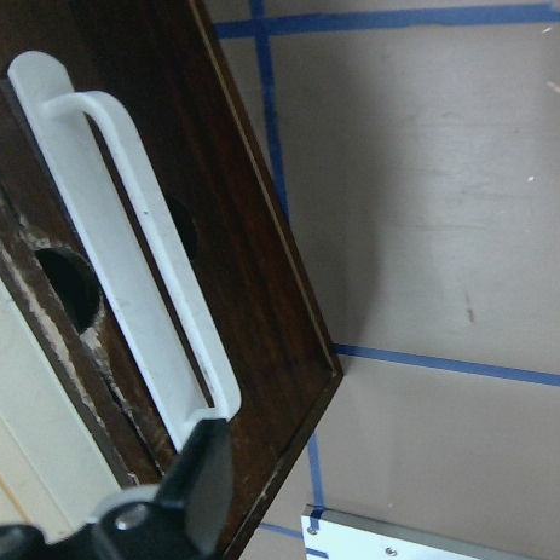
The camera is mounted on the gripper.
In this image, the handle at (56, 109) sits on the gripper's left.
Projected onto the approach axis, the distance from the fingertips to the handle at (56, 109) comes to 8.8cm.
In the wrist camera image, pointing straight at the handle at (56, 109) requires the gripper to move up.
